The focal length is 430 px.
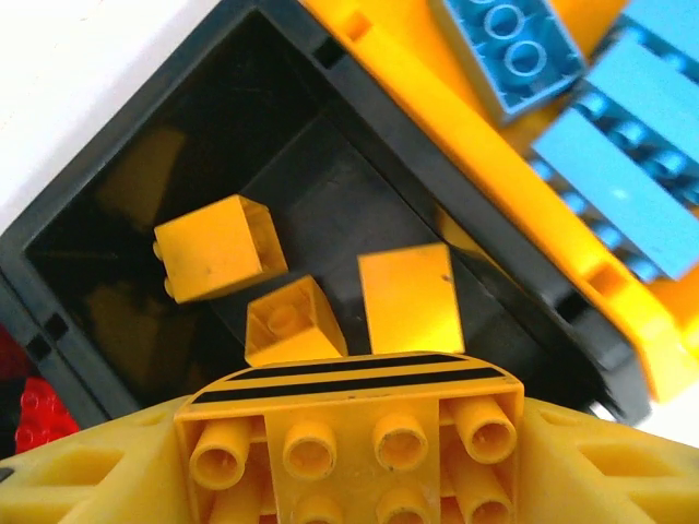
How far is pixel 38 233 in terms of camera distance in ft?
0.424

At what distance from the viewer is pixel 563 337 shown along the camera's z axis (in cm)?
11.1

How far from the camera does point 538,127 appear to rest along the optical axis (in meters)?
0.170

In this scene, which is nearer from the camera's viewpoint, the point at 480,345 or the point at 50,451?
the point at 50,451

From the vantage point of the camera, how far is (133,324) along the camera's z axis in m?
0.147

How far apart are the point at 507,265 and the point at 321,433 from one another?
0.061m

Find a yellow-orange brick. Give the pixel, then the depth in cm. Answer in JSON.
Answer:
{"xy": [350, 437], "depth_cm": 7.6}

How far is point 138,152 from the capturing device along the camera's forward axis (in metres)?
0.131

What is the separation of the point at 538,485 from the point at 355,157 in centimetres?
14.4

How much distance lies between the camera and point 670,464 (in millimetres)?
65

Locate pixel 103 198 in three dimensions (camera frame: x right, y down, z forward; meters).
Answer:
(-0.079, -0.020, 0.137)

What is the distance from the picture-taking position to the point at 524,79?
6.21 inches

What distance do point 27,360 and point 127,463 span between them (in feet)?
0.559

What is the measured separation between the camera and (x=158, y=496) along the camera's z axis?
0.072 m

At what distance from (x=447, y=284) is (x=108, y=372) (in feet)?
0.361

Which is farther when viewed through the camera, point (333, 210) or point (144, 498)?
point (333, 210)

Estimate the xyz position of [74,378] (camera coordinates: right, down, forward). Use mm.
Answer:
(-82, 35, 126)
